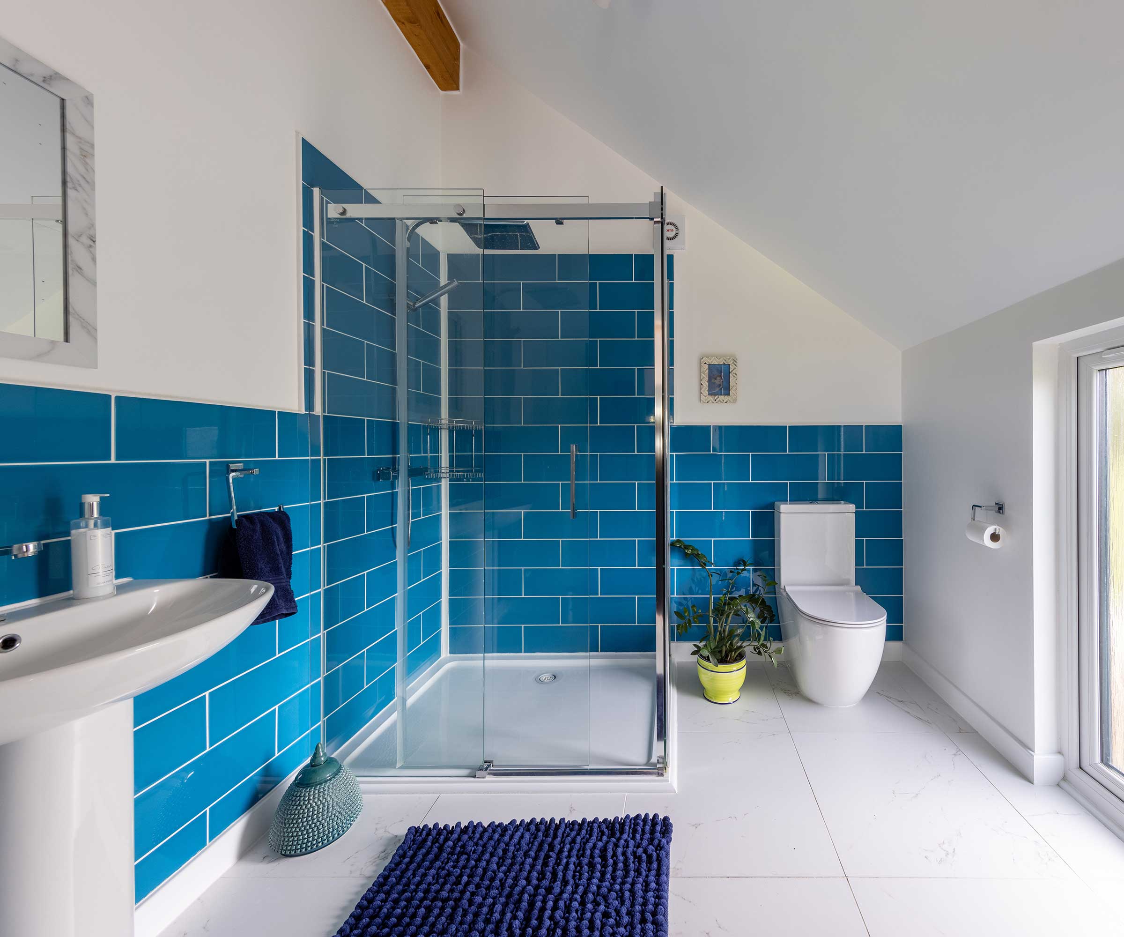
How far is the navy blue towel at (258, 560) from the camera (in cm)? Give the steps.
Edges: (252, 512), (261, 624)
True size ≈ 29.1 cm
Size in the image = √((261 - 252)² + (624 - 512)²) = 112 px
Focal length ≈ 610 px
Depth = focal length × true size / size in the image = 610 × 29.1 / 112 = 158.5 cm
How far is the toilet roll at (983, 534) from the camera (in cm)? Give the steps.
Edges: (965, 528), (1004, 539)
True size ≈ 14.2 cm
Size in the image = √((1004 - 965)² + (539 - 528)²) = 41 px
Depth = focal length × true size / size in the image = 610 × 14.2 / 41 = 211.3 cm
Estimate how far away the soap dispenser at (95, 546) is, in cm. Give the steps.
Edges: (91, 493), (93, 597)
True size ≈ 18.9 cm
Size in the image = √((93 - 91)² + (597 - 493)²) = 104 px
Depth = focal length × true size / size in the image = 610 × 18.9 / 104 = 110.9 cm
